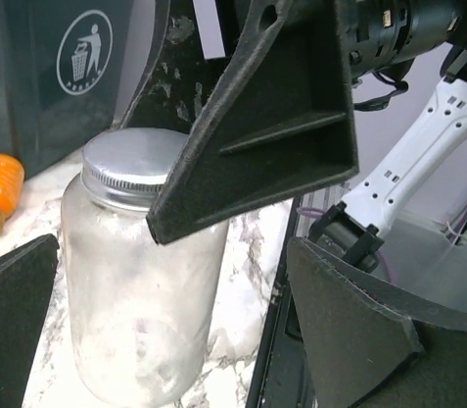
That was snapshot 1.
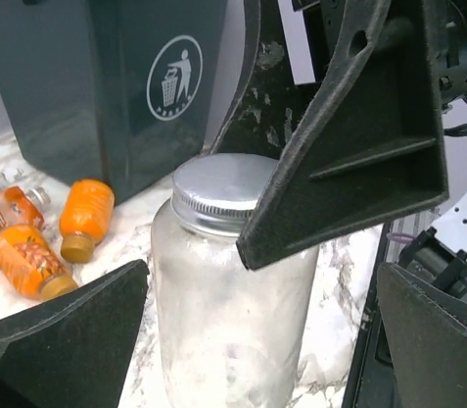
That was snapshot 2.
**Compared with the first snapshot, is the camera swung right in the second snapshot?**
no

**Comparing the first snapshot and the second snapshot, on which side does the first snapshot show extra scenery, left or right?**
right

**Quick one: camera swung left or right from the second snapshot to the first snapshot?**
right

